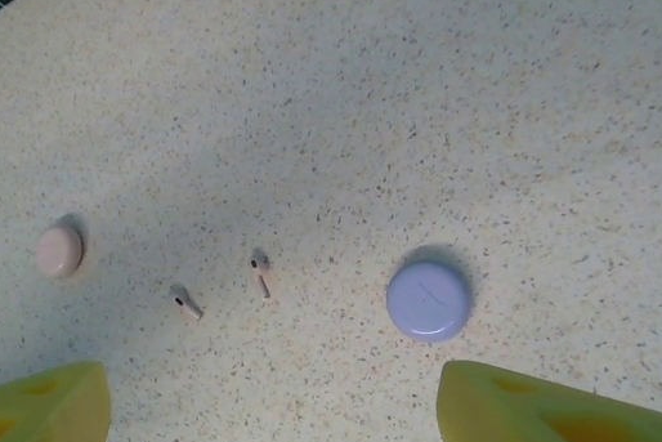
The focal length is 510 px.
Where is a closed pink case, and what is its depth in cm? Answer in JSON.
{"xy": [58, 251], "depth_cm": 45.1}
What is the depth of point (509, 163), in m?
0.310
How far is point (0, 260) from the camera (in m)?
0.515
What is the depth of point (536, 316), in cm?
28.6
